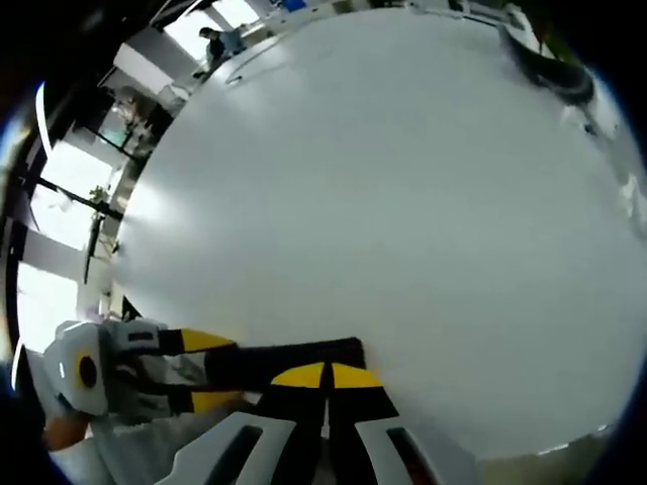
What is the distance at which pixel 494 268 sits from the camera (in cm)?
11.1

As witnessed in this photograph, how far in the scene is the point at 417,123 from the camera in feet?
0.517

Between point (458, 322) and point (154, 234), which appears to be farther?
point (154, 234)

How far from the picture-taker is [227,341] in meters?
0.163

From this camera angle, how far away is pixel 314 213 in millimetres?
173

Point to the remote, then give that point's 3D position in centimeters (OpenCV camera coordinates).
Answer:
(288, 359), at (-2.5, 6.6, 13.3)

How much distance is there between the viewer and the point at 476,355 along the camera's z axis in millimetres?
103

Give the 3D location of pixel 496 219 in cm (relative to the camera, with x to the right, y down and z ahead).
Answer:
(12.3, -3.0, 11.6)

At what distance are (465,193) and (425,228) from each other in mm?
46

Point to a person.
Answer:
(213, 43)

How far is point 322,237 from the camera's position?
0.164 meters

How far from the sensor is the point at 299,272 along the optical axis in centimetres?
16.5

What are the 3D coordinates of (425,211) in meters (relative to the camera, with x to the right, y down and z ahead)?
(0.071, -0.036, 0.139)

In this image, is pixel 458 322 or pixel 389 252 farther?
pixel 389 252

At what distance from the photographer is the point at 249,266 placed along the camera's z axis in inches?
7.33

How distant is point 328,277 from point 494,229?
0.423 ft

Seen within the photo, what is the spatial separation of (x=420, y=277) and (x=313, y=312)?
7.8 cm

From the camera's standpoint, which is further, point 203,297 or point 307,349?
point 203,297

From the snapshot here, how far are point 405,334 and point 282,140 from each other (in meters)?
0.231
